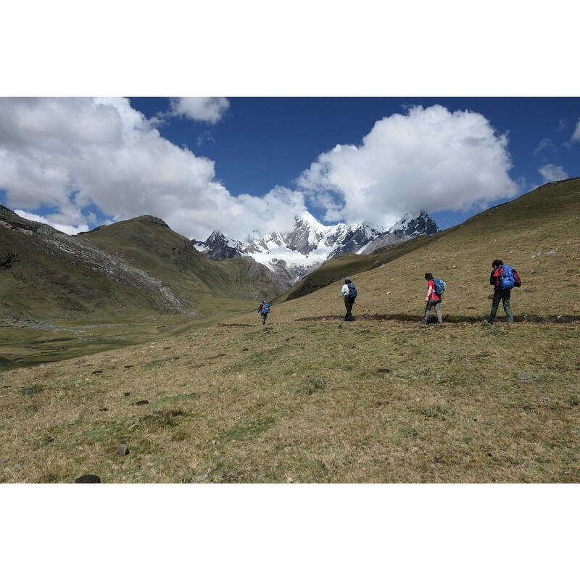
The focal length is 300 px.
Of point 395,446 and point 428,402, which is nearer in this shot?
point 395,446

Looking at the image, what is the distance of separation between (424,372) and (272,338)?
50.6 ft

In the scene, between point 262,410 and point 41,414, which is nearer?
point 262,410

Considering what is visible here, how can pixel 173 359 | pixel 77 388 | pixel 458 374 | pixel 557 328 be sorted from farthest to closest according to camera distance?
pixel 173 359 > pixel 77 388 > pixel 557 328 > pixel 458 374

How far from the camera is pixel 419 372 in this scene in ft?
46.1

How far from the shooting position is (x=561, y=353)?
13.6 meters

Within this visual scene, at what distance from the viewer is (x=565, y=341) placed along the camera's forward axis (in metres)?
14.7

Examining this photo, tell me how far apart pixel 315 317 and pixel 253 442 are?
23.9m

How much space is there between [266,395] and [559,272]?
101ft

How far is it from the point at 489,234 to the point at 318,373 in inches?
2244

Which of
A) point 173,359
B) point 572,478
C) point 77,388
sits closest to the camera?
point 572,478

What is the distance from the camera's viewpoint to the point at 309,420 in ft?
36.3

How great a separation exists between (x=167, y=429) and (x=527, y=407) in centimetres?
1286

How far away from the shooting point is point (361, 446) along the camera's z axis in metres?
8.98

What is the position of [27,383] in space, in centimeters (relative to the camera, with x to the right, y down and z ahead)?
(-1955, 693, 2244)

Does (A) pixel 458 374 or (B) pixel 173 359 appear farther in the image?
(B) pixel 173 359

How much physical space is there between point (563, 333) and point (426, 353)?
6986mm

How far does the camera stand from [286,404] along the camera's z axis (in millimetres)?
12664

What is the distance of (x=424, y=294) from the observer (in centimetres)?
3241

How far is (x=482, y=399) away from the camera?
10.8m

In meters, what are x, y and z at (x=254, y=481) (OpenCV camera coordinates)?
(-0.95, 5.17, 8.16)

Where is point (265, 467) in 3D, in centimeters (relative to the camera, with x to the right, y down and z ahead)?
(-68, 499, 846)

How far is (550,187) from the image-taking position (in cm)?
7994
